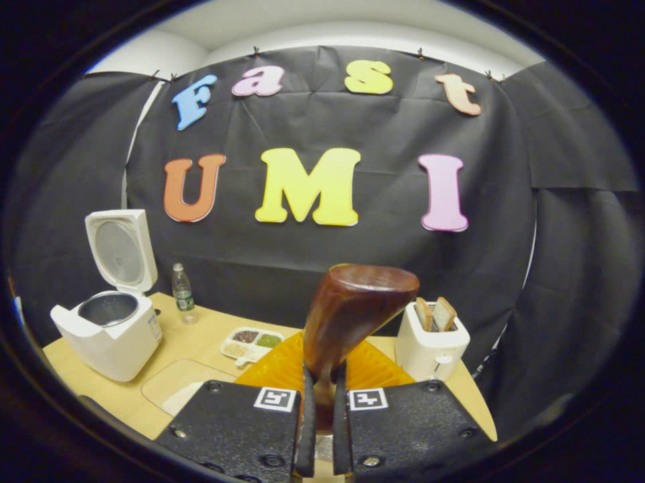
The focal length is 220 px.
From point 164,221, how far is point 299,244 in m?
0.562

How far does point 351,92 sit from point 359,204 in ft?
1.763

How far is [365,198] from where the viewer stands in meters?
0.683

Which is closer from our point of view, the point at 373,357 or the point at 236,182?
the point at 373,357

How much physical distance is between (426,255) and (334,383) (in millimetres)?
672

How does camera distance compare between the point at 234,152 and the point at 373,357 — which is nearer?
the point at 373,357

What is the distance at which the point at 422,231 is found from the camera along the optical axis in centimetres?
66.0

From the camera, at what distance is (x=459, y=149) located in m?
0.608

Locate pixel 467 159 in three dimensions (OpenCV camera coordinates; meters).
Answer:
(0.530, -0.344, 0.605)

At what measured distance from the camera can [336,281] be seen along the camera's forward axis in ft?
0.242

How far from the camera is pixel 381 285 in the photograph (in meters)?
0.071

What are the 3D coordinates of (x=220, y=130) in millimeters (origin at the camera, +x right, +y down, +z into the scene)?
(-395, -494, 666)

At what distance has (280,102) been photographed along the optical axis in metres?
0.666

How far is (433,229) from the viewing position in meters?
0.651

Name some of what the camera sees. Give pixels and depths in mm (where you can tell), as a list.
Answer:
- white toaster (431, 339): 343 mm
- water bottle (182, 303)
- dark wooden spoon (352, 308): 71 mm
- rice cooker (108, 335)

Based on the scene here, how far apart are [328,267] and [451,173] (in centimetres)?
58.0

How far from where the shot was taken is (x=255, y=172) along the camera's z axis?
70.4 centimetres
